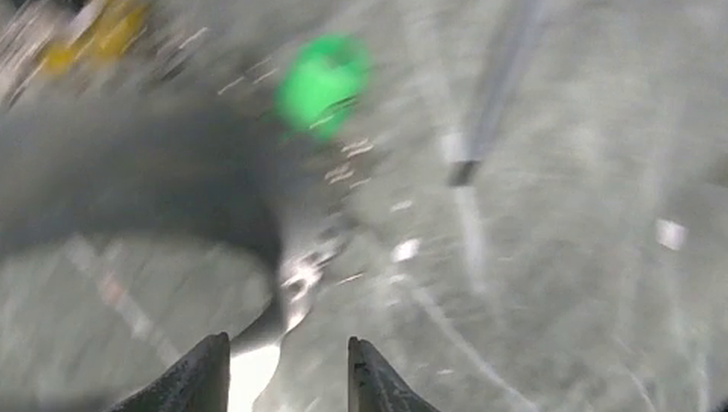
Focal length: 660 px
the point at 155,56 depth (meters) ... 0.207
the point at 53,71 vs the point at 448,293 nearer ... point at 53,71
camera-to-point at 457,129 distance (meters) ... 0.234
